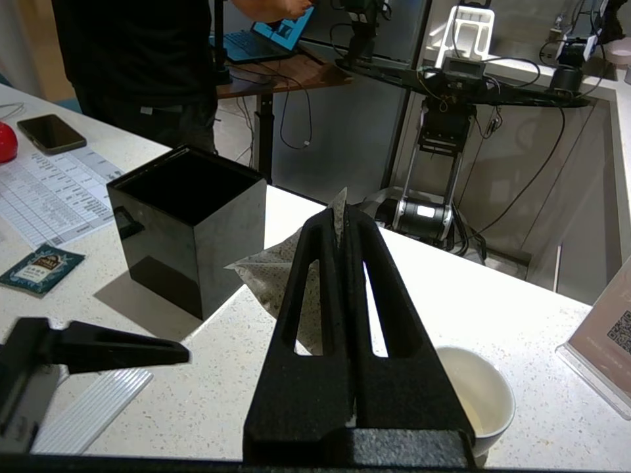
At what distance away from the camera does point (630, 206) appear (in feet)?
2.714

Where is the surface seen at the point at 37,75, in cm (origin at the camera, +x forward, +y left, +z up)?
(198.7, 135.7, 78.1)

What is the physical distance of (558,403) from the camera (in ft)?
1.561

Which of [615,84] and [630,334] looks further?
[615,84]

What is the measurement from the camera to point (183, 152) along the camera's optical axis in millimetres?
549

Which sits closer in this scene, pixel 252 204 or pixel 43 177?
pixel 252 204

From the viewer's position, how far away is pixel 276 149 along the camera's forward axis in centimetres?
176.3

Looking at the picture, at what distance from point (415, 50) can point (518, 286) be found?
3.190 feet

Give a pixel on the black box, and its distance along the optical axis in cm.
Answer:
(188,226), 42.8 cm

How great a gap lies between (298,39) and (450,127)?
1.804 feet

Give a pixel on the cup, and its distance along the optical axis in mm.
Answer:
[477, 393], 401 mm

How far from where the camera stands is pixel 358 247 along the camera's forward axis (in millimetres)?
108

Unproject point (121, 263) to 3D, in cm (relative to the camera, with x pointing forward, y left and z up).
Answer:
(59.8, 28.2, -3.9)

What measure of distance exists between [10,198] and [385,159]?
3.907 ft

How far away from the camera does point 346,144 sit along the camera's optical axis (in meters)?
1.605

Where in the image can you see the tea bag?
(277, 280)

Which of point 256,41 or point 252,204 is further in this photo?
point 256,41

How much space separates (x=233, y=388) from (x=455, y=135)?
39.37 inches

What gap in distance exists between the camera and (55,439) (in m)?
0.401

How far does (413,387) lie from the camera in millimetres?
75
